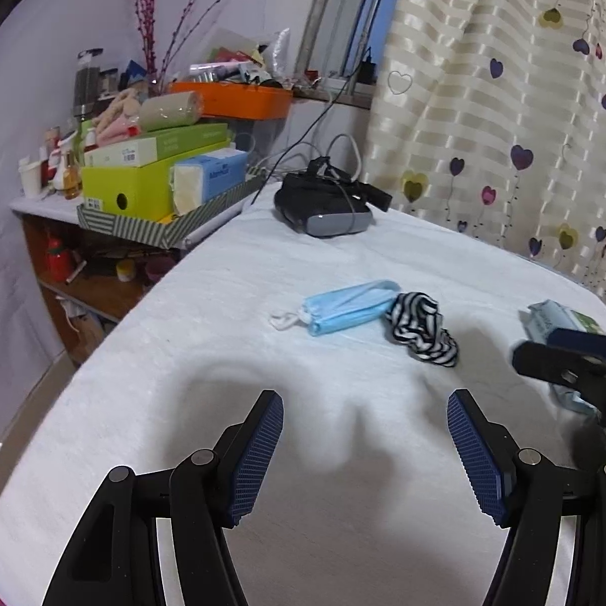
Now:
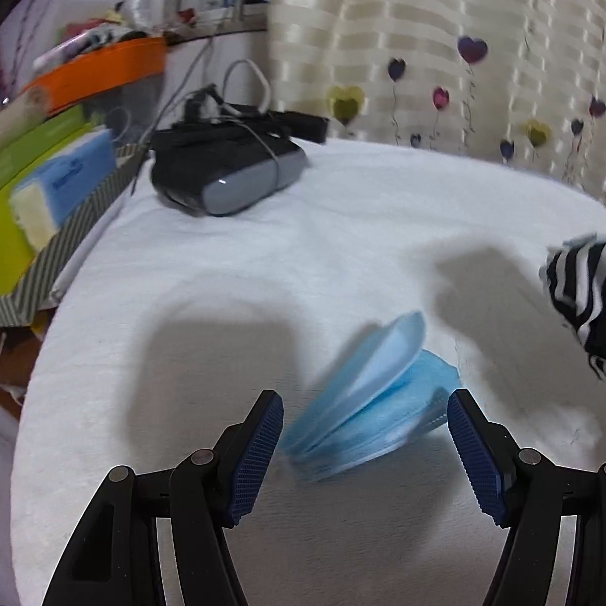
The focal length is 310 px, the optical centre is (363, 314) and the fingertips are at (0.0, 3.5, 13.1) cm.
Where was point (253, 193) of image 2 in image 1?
[336, 229]
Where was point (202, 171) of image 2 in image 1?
[310, 206]
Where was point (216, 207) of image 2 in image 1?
[312, 230]
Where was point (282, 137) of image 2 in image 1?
[361, 200]
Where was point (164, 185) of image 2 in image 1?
[283, 206]
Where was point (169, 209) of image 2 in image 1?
[279, 222]
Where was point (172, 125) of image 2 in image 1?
[298, 172]
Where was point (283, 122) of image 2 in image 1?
[363, 190]
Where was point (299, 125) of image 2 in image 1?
[373, 195]
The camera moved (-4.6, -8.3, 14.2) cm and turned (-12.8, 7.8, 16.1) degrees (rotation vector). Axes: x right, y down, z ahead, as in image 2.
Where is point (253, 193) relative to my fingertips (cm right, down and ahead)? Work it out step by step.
Match in image 1: (336, 229)
Lens distortion: too large to triangulate
Depth ≈ 23.2 cm
Right of the camera ≈ -9.1 cm
Down from the camera ≈ -10.1 cm
From the fingertips = (right, down, depth) - fingertips = (-9.1, -10.1, 23.2) - (0.0, 3.5, 13.1) = (-9.1, -13.6, 10.1) cm
If I closed now, would that point be between the fingertips? no
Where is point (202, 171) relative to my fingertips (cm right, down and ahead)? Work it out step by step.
Match in image 1: (310, 206)
Lens distortion: too large to triangulate
Depth ≈ 19.9 cm
Right of the camera ≈ -12.5 cm
Down from the camera ≈ -11.1 cm
From the fingertips = (right, down, depth) - fingertips = (-12.5, -11.1, 19.9) - (0.0, 3.5, 13.1) = (-12.5, -14.6, 6.8) cm
If I closed now, would that point be between the fingertips? no
